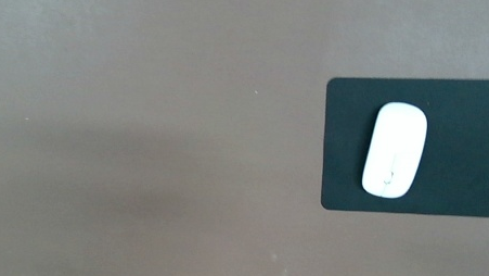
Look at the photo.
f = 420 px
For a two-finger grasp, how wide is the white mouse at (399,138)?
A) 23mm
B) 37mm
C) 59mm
C

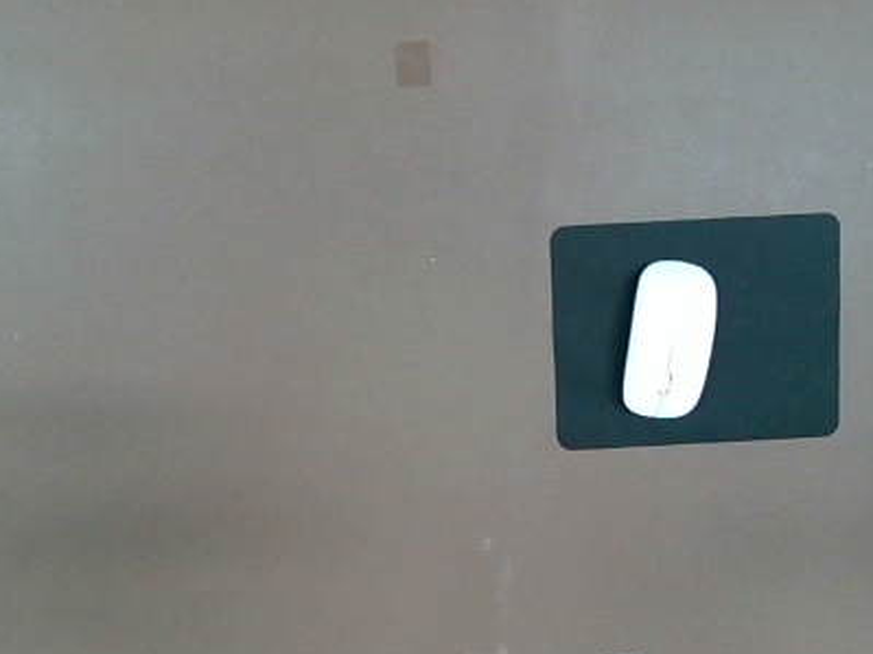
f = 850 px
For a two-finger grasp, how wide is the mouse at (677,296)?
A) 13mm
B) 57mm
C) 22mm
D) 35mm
B

